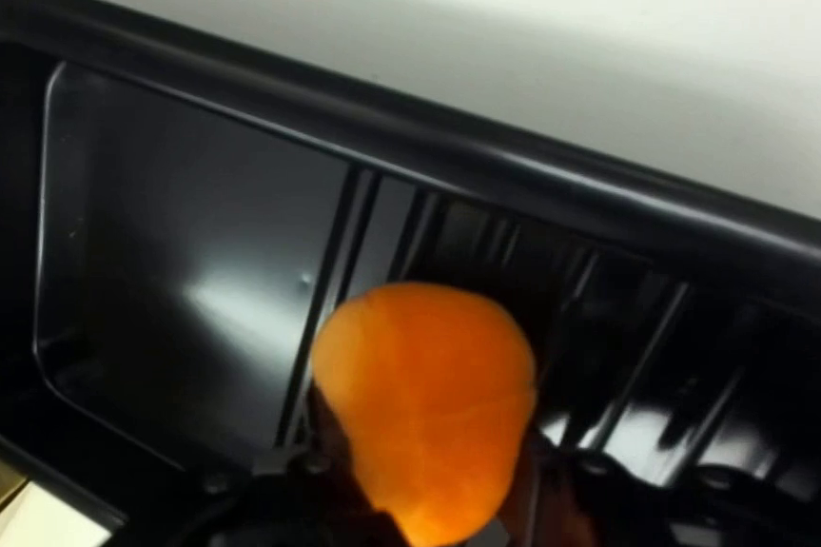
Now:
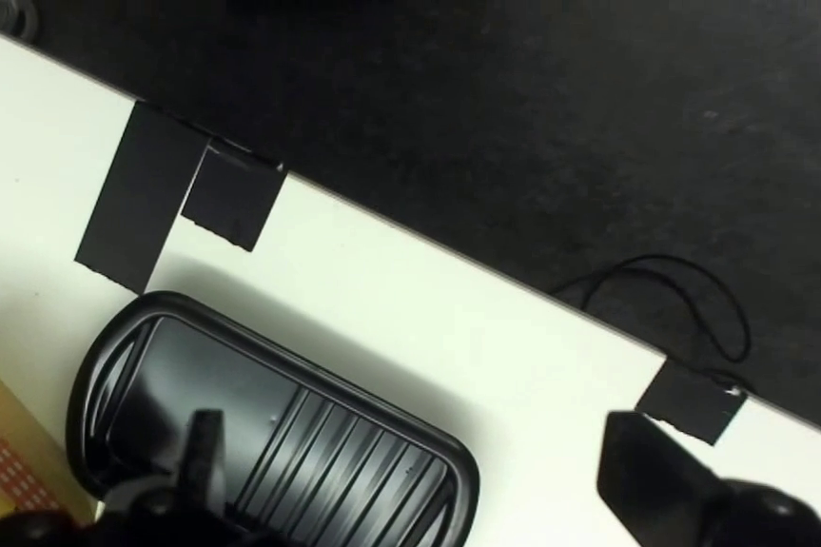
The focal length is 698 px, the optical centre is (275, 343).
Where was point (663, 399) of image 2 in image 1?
out of view
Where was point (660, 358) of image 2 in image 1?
out of view
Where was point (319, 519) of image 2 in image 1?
hidden
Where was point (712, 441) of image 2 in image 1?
out of view
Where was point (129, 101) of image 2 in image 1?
out of view
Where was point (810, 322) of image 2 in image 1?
out of view
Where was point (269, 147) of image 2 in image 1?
out of view
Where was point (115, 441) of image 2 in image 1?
[51, 359]
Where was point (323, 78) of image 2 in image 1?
out of view
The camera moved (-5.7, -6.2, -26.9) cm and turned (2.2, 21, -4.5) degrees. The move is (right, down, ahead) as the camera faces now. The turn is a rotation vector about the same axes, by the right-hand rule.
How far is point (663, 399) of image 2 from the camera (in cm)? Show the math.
In image 1: out of view, so can't triangulate
Depth ≈ 39.7 cm
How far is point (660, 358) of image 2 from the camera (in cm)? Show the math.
In image 1: out of view, so can't triangulate
Depth ≈ 39.2 cm
